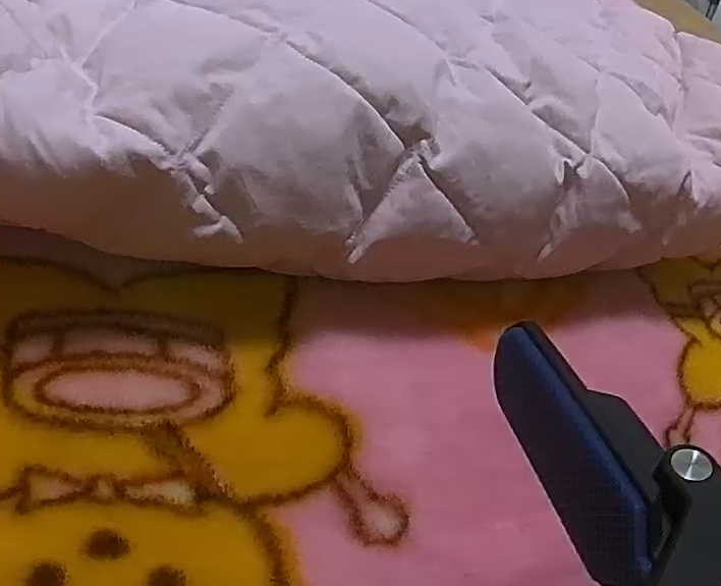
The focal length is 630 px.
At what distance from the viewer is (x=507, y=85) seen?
0.287m

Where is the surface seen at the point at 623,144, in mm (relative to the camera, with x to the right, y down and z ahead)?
(136, -68, 294)

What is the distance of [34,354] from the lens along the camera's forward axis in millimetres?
234

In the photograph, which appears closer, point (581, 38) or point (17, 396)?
point (17, 396)

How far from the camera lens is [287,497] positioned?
237 mm

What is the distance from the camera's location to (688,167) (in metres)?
0.304

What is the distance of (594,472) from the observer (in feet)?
0.292

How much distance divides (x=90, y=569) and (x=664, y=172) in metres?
0.313

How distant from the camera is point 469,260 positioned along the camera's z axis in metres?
0.287

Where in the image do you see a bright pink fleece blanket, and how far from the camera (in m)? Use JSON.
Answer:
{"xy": [195, 488], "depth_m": 0.228}

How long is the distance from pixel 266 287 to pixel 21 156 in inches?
5.23

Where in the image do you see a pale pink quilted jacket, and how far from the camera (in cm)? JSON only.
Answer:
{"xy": [296, 112], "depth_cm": 23.2}

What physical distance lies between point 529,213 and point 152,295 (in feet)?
0.571

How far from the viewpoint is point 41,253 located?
0.265m

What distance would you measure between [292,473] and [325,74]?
0.160 meters

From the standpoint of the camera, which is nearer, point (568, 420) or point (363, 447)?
point (568, 420)

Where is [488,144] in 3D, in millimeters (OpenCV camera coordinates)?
(57, -62, 266)

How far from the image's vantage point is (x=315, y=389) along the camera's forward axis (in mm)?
266

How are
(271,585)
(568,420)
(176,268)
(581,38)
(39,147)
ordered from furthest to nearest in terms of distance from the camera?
(581,38)
(176,268)
(271,585)
(39,147)
(568,420)
